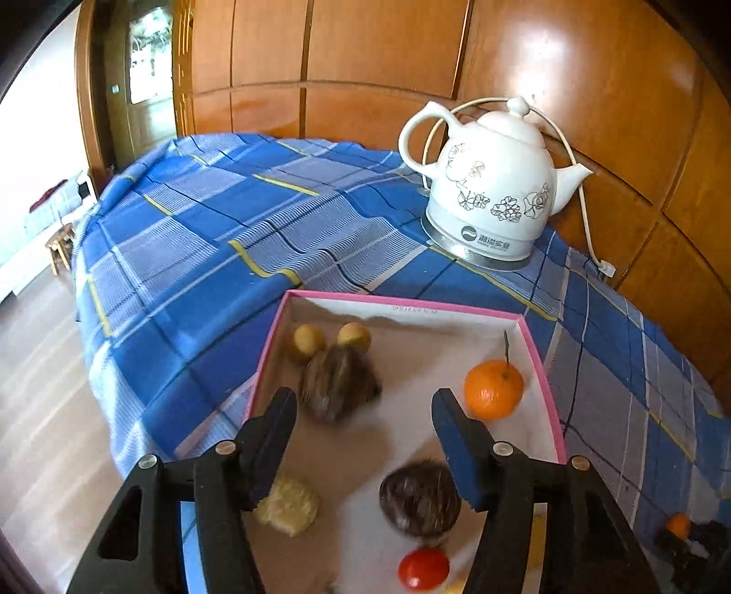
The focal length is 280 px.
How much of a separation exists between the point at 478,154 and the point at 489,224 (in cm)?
7.5

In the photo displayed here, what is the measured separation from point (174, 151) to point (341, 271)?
605mm

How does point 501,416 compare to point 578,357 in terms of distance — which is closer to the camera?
point 501,416

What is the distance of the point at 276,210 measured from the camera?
0.333 m

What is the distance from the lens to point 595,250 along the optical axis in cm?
34.5

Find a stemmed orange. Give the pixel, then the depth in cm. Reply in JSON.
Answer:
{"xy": [494, 389], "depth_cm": 15.7}

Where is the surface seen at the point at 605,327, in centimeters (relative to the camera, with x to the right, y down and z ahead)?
(30.4, 1.1, 25.5)

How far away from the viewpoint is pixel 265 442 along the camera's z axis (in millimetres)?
77

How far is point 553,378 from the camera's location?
200 millimetres

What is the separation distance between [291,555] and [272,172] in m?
0.513

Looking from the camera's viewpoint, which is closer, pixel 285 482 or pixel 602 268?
pixel 285 482

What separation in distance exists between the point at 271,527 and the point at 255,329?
0.130 metres

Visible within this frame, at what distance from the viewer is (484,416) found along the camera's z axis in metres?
0.165

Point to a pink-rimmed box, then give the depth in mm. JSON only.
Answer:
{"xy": [436, 350], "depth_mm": 208}

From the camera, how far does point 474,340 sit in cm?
21.6

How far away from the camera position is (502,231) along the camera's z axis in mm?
261

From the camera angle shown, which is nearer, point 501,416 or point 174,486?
point 174,486

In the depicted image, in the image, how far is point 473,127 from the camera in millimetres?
233

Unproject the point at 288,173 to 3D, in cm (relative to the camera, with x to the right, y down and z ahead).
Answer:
(-12.8, -25.0, 42.6)
